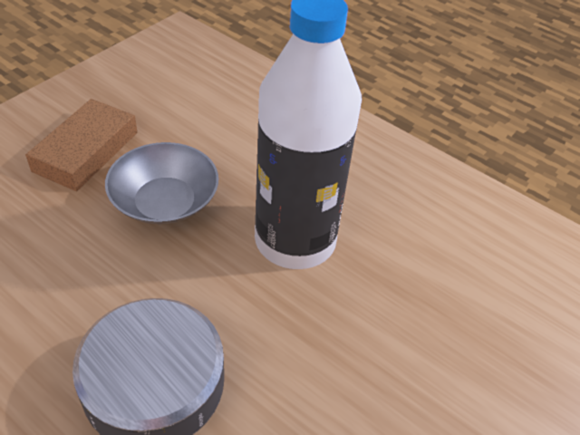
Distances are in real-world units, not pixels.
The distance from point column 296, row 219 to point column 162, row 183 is 13.3 cm.
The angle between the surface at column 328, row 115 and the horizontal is 65°.
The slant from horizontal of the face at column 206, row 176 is 49°.
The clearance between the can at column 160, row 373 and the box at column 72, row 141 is 13.6 cm.
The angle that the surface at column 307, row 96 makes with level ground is 65°.
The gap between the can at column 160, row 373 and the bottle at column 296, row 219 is 7.8 cm.
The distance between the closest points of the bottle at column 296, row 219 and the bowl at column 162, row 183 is 3.2 cm.
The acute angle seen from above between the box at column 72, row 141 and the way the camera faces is 22°.
